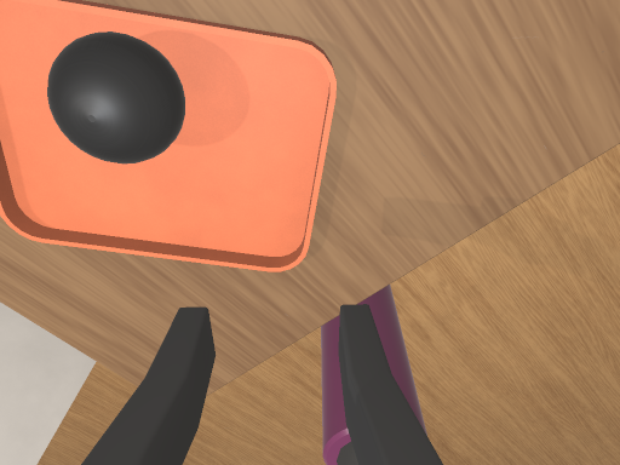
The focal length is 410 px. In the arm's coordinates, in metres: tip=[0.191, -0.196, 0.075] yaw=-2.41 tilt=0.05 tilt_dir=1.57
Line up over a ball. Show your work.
Ball: pixel (116, 97)
Spot straight below the gripper: (291, 193)
Gap right in the image ~ -0.062 m
Gap up in the image ~ 0.066 m
Image right, in the arm's axes = (cos(yaw), sin(yaw)) = (cos(-2.41), sin(-2.41)) = (-0.744, -0.668)
Image up, in the arm's axes = (-sin(yaw), cos(yaw)) = (0.668, -0.744)
Move = gap right * image right + gap up * image up = -0.062 * (-0.744, -0.668) + 0.066 * (0.668, -0.744) = (0.090, -0.008) m
New position = tip + move = (0.191, -0.196) + (0.090, -0.008) = (0.281, -0.204) m
Distance to move = sqrt(0.090**2 + (-0.008)**2) = 0.090 m
Lined up to begin with (within 0.02 m)? 0.090 >= 0.02, so no
